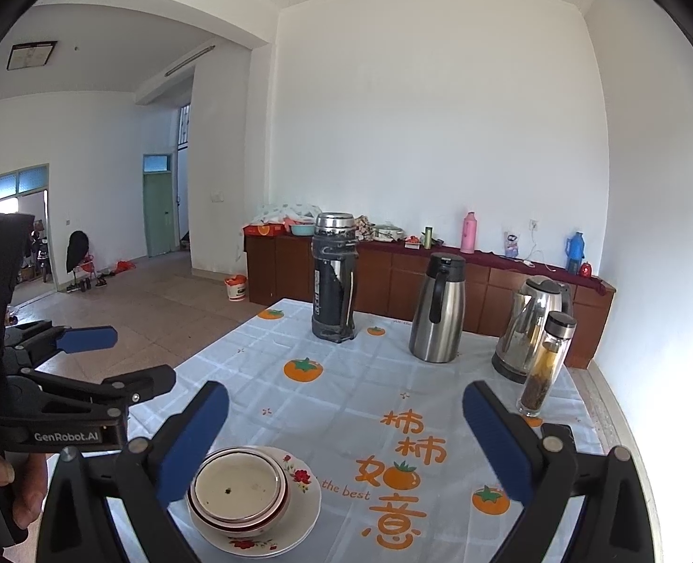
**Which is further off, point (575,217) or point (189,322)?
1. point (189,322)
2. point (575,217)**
1

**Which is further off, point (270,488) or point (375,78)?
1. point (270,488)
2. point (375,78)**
2

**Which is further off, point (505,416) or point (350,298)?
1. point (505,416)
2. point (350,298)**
2

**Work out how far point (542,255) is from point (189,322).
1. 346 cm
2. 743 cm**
1

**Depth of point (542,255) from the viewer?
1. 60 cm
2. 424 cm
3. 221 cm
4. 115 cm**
3

